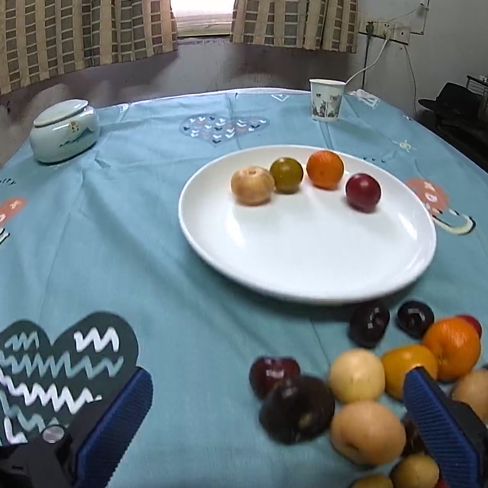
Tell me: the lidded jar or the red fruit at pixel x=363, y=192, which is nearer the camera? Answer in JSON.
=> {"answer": "red fruit"}
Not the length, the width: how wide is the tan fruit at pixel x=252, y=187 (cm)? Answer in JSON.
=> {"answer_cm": 4.7}
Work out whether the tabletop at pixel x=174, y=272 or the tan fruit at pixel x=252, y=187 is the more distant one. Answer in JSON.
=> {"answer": "tan fruit"}
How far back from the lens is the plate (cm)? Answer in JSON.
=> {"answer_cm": 28.4}
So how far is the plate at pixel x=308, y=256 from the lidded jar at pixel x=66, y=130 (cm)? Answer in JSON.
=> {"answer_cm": 44.3}
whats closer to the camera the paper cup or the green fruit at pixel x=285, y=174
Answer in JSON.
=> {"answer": "green fruit"}
